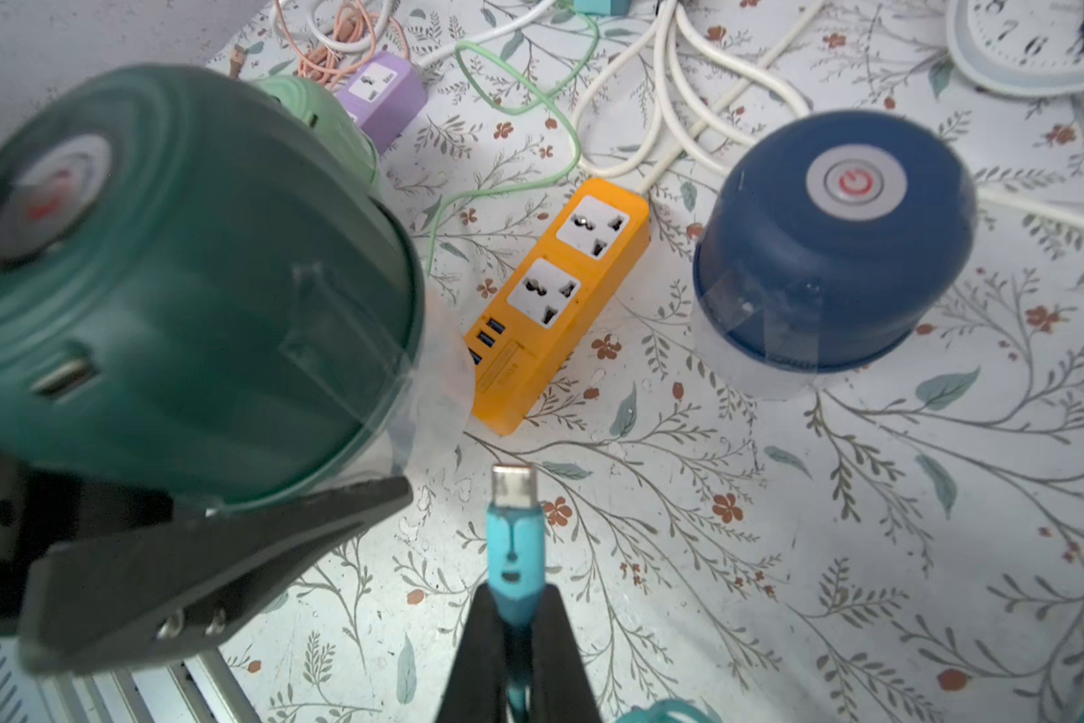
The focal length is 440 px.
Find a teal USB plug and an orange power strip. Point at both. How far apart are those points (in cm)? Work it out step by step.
Teal USB plug: pixel (516, 518), depth ≈ 7.8 cm
Orange power strip: pixel (543, 312), depth ≈ 26.0 cm
Gap across the image ≈ 5.5 cm
Depth gap = 26.0 - 7.8 = 18.2 cm
Distance = √(gap across the image² + depth gap²) = √(5.5² + 18.2²) = 19.0 cm
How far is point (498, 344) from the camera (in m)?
0.26
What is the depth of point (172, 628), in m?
0.10
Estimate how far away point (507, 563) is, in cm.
7.9
